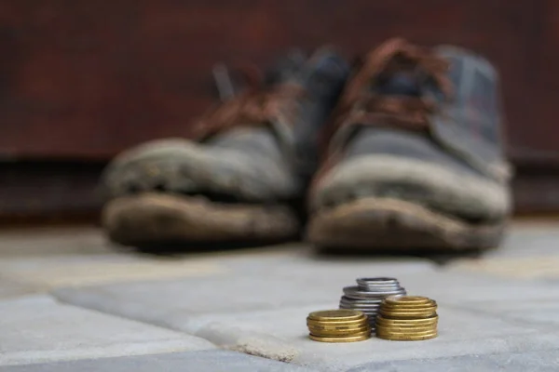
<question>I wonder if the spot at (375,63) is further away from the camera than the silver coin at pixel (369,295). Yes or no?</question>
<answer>yes</answer>
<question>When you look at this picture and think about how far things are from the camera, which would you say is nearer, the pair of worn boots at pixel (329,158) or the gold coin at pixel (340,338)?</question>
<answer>the gold coin</answer>
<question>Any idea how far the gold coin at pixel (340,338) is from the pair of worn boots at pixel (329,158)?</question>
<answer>33.7 cm</answer>
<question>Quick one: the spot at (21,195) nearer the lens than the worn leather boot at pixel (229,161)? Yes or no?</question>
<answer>no</answer>
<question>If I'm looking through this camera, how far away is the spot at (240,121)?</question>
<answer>93.2 cm</answer>
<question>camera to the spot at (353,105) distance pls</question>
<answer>88.6 cm</answer>
